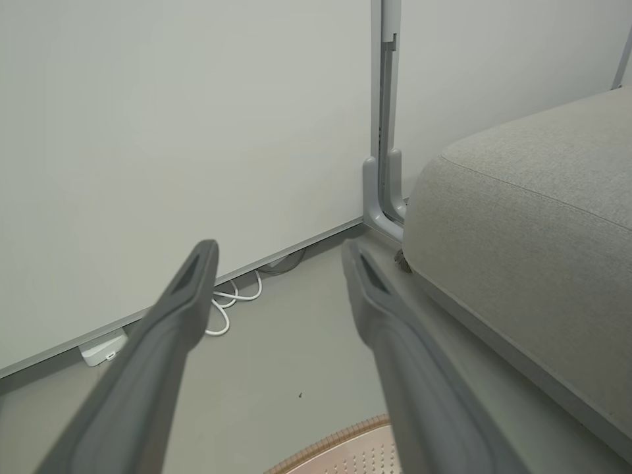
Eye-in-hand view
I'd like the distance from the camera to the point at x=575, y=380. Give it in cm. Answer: 42.0
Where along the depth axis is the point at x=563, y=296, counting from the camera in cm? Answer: 40.2
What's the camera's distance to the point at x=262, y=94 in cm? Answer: 59.6
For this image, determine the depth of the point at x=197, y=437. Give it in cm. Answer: 53.3
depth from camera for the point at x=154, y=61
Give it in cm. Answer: 48.0
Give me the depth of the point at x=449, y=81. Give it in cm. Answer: 82.6
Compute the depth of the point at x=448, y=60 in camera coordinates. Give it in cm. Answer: 79.2
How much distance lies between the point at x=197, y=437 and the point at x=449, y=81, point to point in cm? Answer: 96.0
